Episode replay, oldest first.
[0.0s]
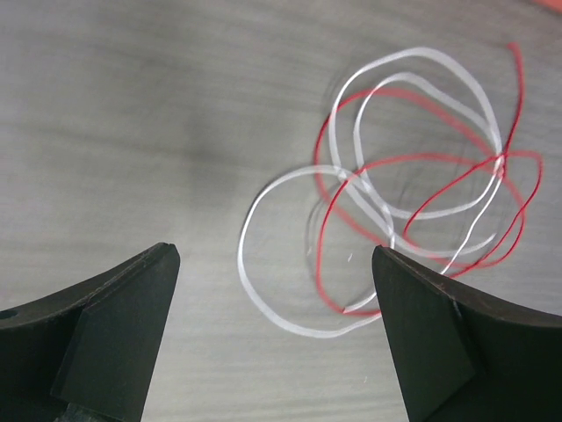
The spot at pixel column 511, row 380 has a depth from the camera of 2.5 inches.
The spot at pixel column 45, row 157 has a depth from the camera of 7.2 inches.
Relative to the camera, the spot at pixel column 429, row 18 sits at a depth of 8.8 inches.
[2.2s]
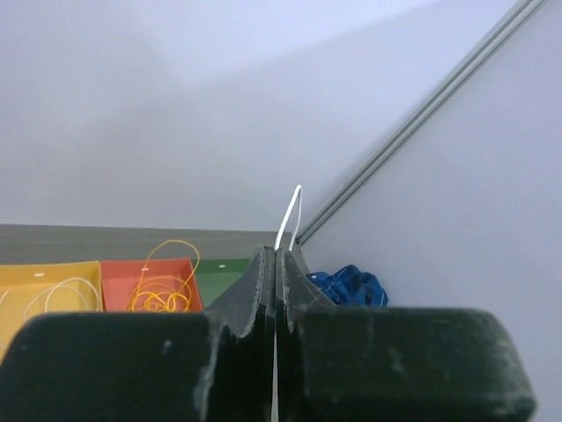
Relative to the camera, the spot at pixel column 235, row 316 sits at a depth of 2.9 inches.
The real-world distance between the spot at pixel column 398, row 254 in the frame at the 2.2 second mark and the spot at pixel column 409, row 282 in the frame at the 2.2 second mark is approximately 3.0 inches.
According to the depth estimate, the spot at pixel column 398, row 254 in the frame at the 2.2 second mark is 35.0 inches from the camera.
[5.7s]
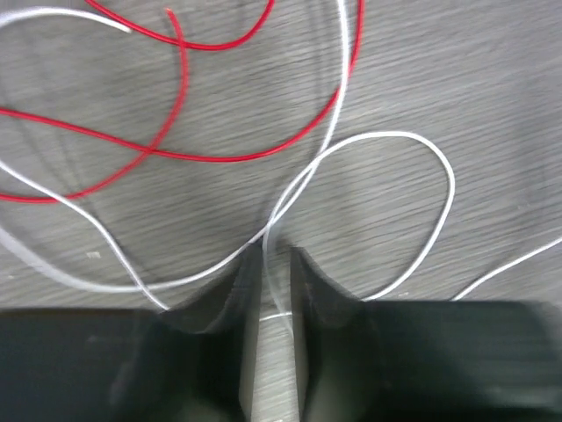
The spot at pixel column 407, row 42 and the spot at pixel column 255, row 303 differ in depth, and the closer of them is the spot at pixel column 255, row 303.
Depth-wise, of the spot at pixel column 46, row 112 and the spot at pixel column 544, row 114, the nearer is the spot at pixel column 46, row 112.
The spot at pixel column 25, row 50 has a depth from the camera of 4.6 inches.
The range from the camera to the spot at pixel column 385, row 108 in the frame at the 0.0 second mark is 9.2 inches.
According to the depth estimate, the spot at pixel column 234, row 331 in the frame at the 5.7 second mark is 2.4 inches from the camera.
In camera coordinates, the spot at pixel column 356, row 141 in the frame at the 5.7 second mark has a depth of 5.8 inches.
